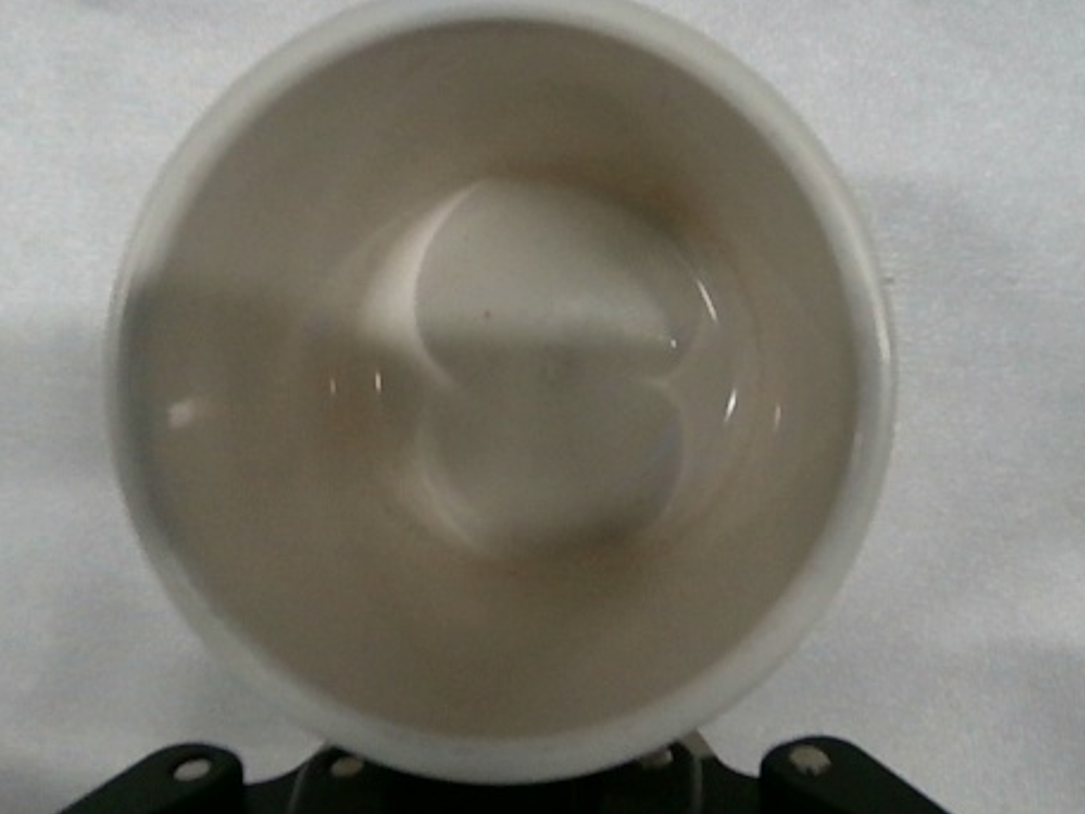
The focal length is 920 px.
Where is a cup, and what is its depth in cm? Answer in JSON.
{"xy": [503, 346], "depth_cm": 17.4}
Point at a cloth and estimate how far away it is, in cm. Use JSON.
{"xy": [1048, 1], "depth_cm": 18.5}
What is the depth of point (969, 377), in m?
0.185
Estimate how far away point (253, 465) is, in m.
0.138
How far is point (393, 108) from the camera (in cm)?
14.2
